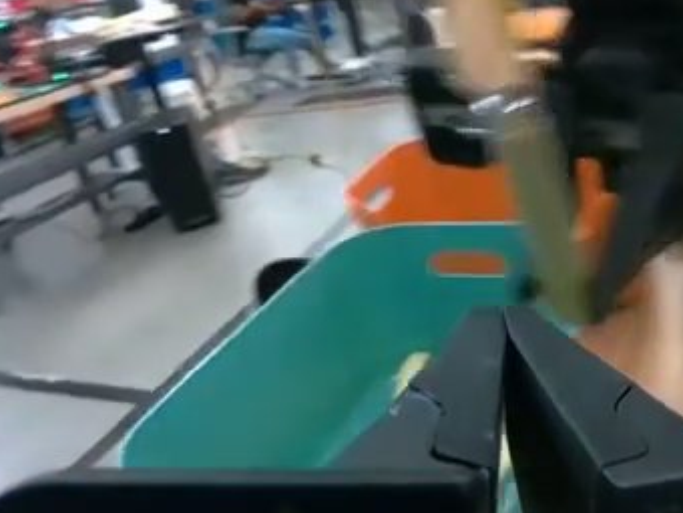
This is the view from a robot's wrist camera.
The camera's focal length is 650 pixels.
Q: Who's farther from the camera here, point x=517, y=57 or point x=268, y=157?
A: Point x=268, y=157.
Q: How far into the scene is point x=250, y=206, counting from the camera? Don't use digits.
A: Thirteen feet.
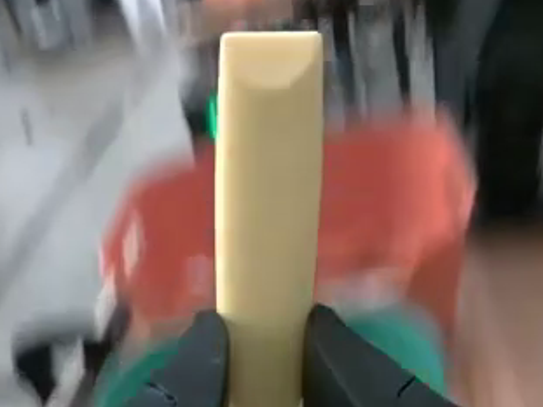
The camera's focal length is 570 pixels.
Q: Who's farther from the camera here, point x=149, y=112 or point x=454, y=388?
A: Point x=149, y=112.
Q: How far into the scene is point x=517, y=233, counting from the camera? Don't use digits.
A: Two feet.
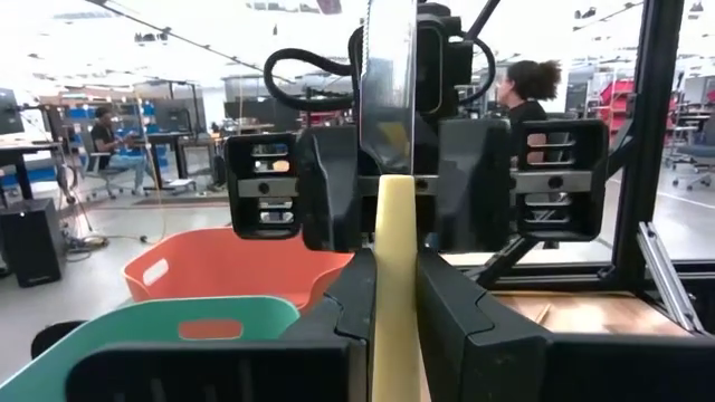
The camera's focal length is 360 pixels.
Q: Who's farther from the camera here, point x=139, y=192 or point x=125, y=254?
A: Point x=139, y=192.
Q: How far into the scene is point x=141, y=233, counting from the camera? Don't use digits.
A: Twelve feet.
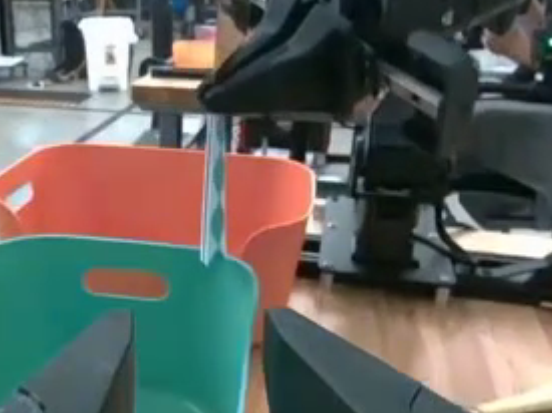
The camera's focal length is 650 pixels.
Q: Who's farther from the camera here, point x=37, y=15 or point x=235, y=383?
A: Point x=37, y=15.
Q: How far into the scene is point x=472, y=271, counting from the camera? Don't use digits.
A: Two feet.
